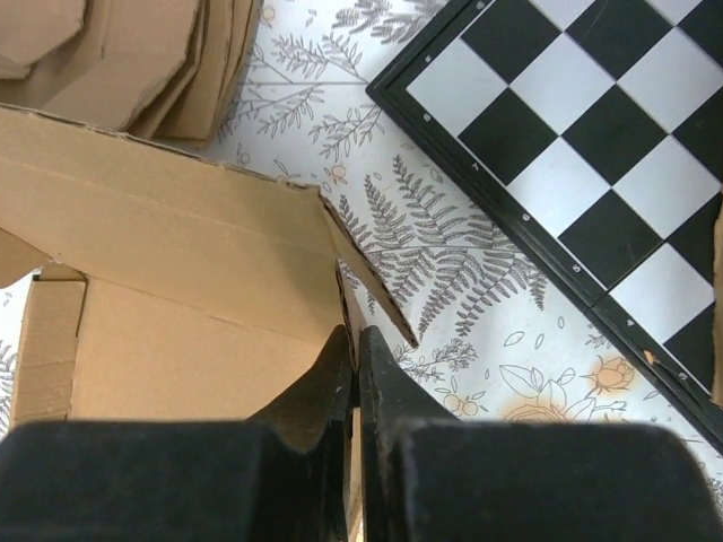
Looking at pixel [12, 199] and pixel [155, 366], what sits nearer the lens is pixel [12, 199].
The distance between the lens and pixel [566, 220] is 241 mm.
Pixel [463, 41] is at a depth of 245 mm.
